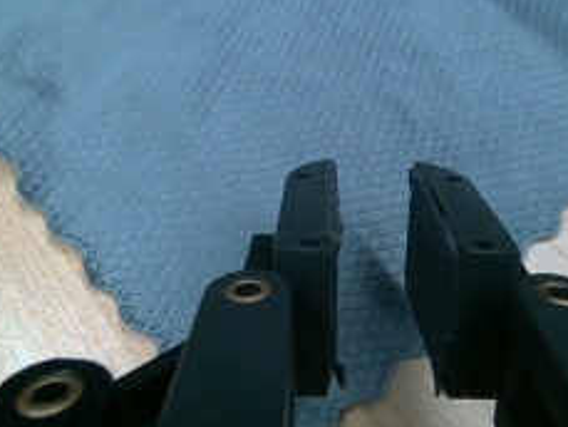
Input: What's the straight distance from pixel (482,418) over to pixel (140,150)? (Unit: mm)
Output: It's about 98 mm.
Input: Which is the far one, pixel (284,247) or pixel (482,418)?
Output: Pixel (482,418) is deeper.
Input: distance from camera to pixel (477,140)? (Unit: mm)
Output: Close to 130 mm.
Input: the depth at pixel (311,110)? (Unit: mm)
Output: Close to 137 mm.
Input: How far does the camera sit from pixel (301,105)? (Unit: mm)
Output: 138 mm or so.
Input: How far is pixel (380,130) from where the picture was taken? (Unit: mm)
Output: 133 mm, roughly.
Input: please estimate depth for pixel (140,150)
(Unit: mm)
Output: Around 136 mm.
